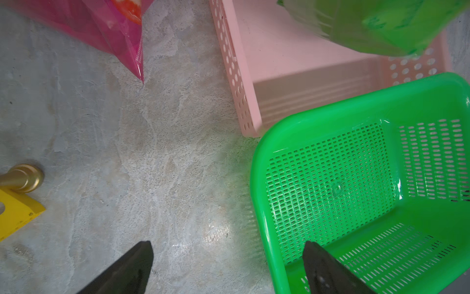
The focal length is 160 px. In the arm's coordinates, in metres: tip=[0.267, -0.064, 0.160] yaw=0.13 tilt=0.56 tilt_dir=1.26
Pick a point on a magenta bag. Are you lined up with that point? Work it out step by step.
Magenta bag: pixel (105, 22)
Where the gripper would land: (203, 192)
Error right in the picture ~ -0.090 m
Error up in the picture ~ 0.152 m
Picture right, in the arm's axes = (cos(yaw), sin(yaw)) = (cos(0.13), sin(0.13)) = (0.992, 0.130)
Picture up, in the arm's axes = (-sin(yaw), cos(yaw)) = (-0.130, 0.992)
Move = error right * picture right + error up * picture up = -0.090 * (0.992, 0.130) + 0.152 * (-0.130, 0.992) = (-0.109, 0.139) m
Target = tip + move = (0.267, -0.064) + (-0.109, 0.139) = (0.158, 0.075) m
Distance to move = sqrt((-0.109)**2 + 0.139**2) = 0.177 m
Lined up (within 0.02 m)? 0.177 >= 0.02, so no
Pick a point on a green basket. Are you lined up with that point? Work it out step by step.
Green basket: pixel (359, 172)
Where the gripper would land: (203, 192)
Error right in the picture ~ 0.284 m
Error up in the picture ~ 0.022 m
Picture right, in the arm's axes = (cos(yaw), sin(yaw)) = (cos(0.13), sin(0.13)) = (0.992, 0.130)
Picture up, in the arm's axes = (-sin(yaw), cos(yaw)) = (-0.130, 0.992)
Move = error right * picture right + error up * picture up = 0.284 * (0.992, 0.130) + 0.022 * (-0.130, 0.992) = (0.279, 0.059) m
Target = tip + move = (0.267, -0.064) + (0.279, 0.059) = (0.546, -0.005) m
Distance to move = sqrt(0.279**2 + 0.059**2) = 0.285 m
Lined up (within 0.02 m)? 0.285 >= 0.02, so no
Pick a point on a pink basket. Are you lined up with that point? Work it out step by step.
Pink basket: pixel (291, 72)
Where the gripper would land: (203, 192)
Error right in the picture ~ 0.142 m
Error up in the picture ~ 0.178 m
Picture right, in the arm's axes = (cos(yaw), sin(yaw)) = (cos(0.13), sin(0.13)) = (0.992, 0.130)
Picture up, in the arm's axes = (-sin(yaw), cos(yaw)) = (-0.130, 0.992)
Move = error right * picture right + error up * picture up = 0.142 * (0.992, 0.130) + 0.178 * (-0.130, 0.992) = (0.118, 0.195) m
Target = tip + move = (0.267, -0.064) + (0.118, 0.195) = (0.385, 0.131) m
Distance to move = sqrt(0.118**2 + 0.195**2) = 0.228 m
Lined up (within 0.02 m)? 0.228 >= 0.02, so no
